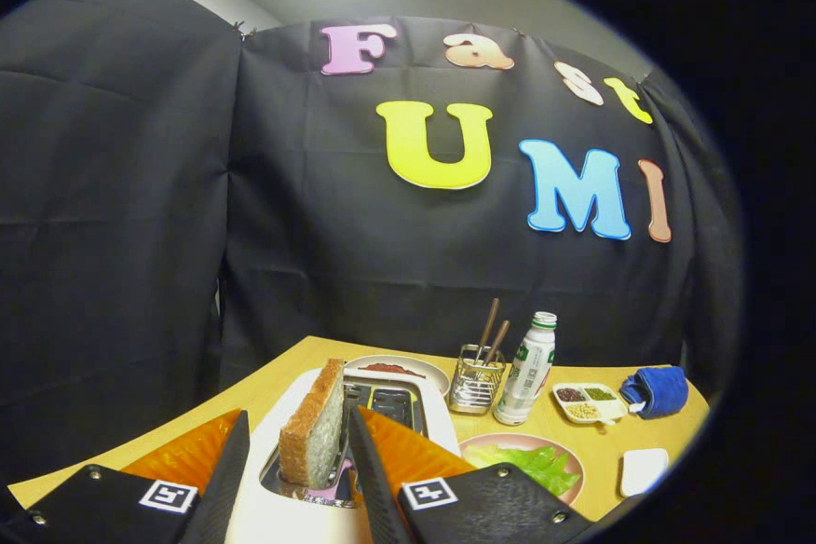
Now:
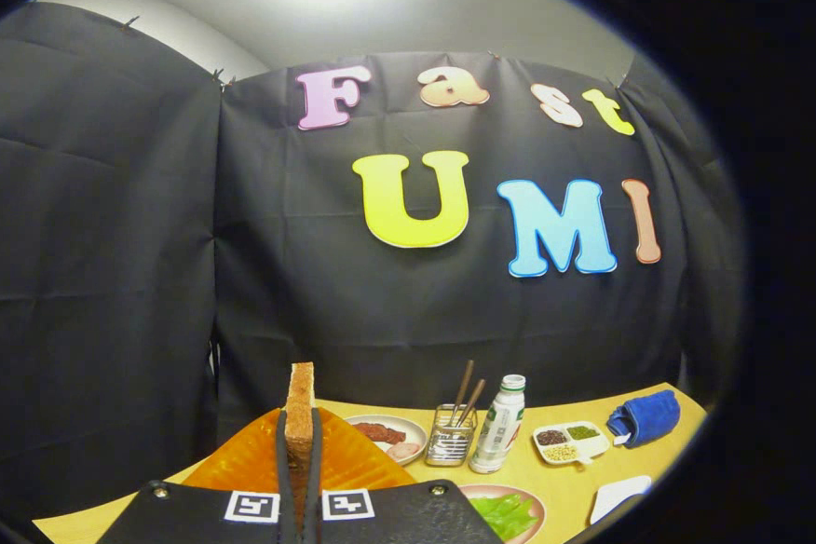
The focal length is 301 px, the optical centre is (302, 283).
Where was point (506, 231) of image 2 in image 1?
[526, 184]
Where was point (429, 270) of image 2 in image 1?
[450, 212]
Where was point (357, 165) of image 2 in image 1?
[381, 108]
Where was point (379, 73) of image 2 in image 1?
[405, 32]
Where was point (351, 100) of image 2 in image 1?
[376, 52]
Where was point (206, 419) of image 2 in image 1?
[209, 363]
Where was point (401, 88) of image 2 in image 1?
[427, 47]
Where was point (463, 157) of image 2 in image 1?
[487, 112]
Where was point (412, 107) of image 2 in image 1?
[437, 64]
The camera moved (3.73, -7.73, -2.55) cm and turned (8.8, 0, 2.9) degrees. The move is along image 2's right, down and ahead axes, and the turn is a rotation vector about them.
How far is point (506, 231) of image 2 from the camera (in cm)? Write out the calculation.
Match in image 1: (526, 184)
Lens distortion: too large to triangulate
Estimated depth ≈ 62.7 cm
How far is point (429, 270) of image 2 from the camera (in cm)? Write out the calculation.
Match in image 1: (450, 212)
Lens distortion: too large to triangulate
Estimated depth ≈ 70.1 cm
